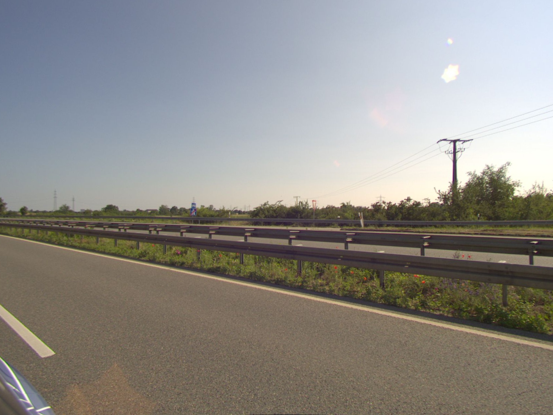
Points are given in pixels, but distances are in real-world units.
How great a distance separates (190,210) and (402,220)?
23924 mm

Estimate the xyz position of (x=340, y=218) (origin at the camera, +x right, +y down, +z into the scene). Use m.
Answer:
(6.03, 1.01, 32.05)

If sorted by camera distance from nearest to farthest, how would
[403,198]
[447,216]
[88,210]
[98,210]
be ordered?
[447,216] → [403,198] → [98,210] → [88,210]

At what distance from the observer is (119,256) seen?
10.8 m

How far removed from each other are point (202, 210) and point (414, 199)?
2575cm

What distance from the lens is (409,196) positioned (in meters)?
35.4

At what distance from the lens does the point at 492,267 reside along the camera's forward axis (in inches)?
189

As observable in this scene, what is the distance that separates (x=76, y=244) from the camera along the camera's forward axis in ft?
50.4

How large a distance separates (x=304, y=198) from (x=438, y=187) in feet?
46.6

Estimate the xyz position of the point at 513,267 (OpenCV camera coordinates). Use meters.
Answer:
(3.30, 0.81, 4.68)

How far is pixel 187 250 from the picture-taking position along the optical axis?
1132 cm

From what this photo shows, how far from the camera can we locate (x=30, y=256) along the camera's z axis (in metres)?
11.4

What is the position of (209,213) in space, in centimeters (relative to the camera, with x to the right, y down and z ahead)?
(-811, 74, 4265)

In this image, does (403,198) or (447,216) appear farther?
(403,198)

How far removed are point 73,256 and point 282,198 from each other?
29937 mm

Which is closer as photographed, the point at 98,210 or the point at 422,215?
the point at 422,215

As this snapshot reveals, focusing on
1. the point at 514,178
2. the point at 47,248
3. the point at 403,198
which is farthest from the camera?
the point at 514,178

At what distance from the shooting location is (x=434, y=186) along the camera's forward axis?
36.4 metres

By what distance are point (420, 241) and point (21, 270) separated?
975cm

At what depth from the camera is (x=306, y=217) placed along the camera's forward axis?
36988 mm

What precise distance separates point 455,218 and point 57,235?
31931 millimetres

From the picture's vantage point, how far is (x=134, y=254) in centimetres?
1179
